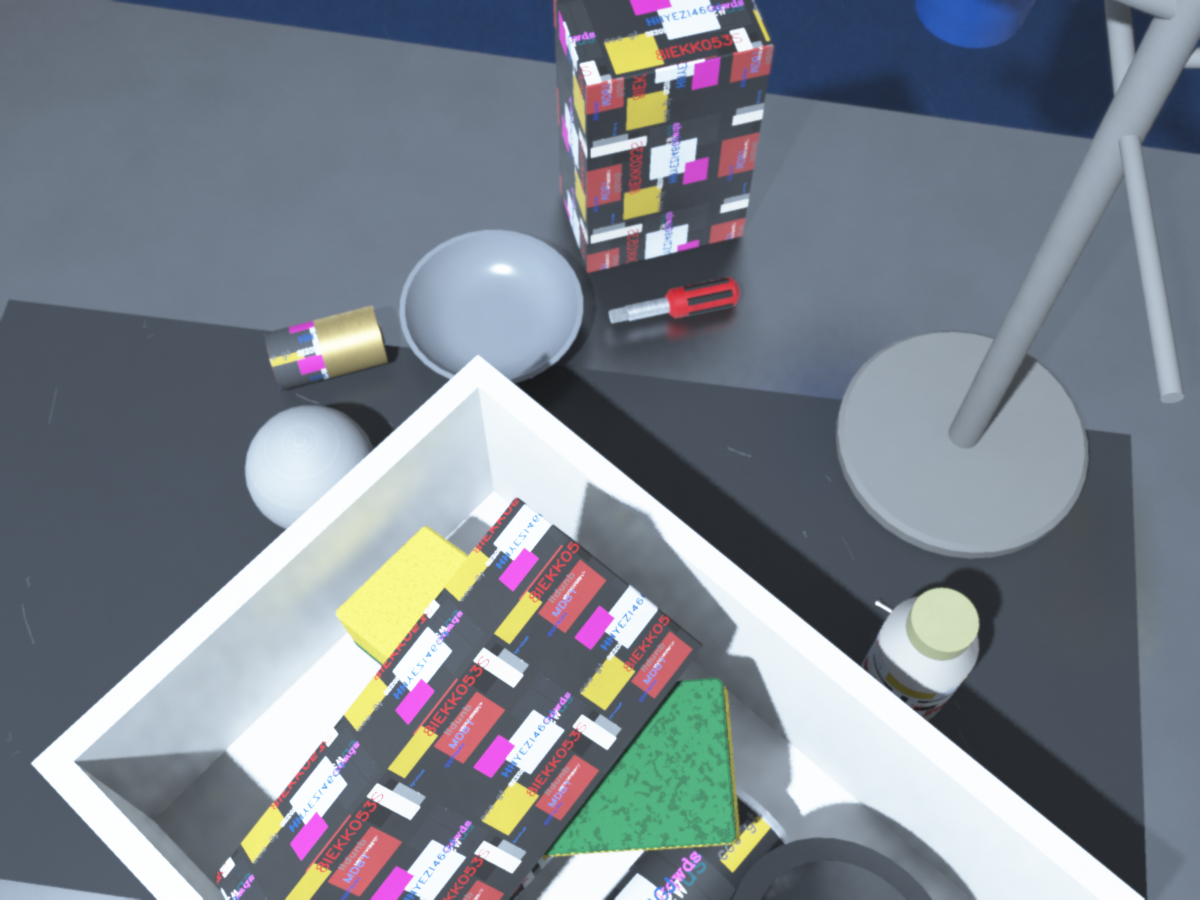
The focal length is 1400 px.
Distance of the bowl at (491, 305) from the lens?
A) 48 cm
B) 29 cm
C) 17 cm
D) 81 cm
D

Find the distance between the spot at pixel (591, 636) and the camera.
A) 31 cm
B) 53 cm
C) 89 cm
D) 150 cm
B

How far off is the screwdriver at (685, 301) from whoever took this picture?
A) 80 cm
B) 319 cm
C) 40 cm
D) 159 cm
A

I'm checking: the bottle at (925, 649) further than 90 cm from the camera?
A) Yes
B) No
B

